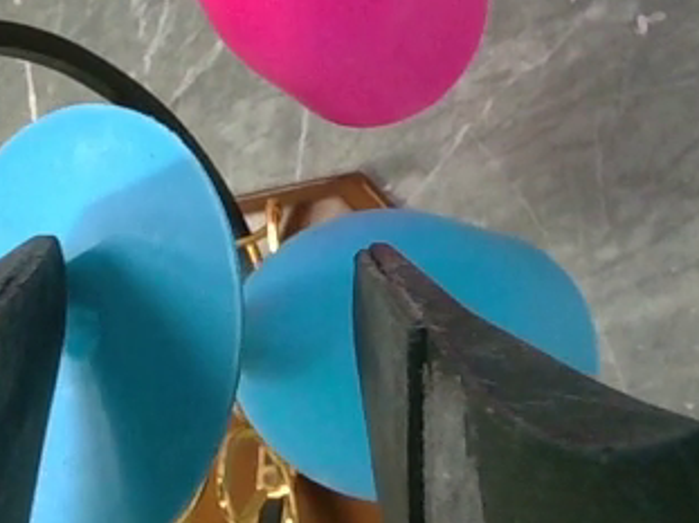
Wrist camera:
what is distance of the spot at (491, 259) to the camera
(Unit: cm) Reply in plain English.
Roughly 23.1 cm.
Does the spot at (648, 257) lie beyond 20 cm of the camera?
Yes
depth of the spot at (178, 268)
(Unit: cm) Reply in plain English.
I'd estimate 13.2 cm.
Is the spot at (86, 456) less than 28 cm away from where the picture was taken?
Yes
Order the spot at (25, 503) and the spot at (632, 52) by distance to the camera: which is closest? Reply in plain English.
The spot at (25, 503) is nearer the lens.
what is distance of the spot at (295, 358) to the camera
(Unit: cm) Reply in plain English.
Around 20.1 cm.
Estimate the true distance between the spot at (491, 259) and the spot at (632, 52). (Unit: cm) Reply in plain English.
Estimated: 18.2 cm.
